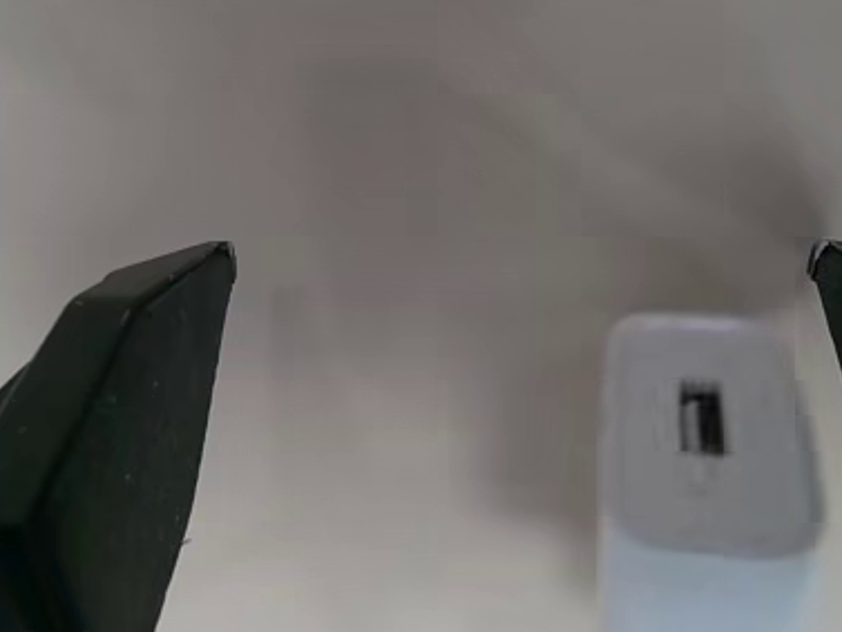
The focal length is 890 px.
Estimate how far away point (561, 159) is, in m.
0.103
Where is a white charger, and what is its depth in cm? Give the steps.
Location: (706, 447)
Opposite edges: (602, 524), (821, 529)
Size in the image = sqrt((821 - 602)**2 + (529 - 524)**2) = 219 px
True size ~ 2.2 cm
Distance = focal length * true size / size in the image = 890 * 2.2 / 219 = 8.9 cm
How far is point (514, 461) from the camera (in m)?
0.124
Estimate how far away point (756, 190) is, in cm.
10.2
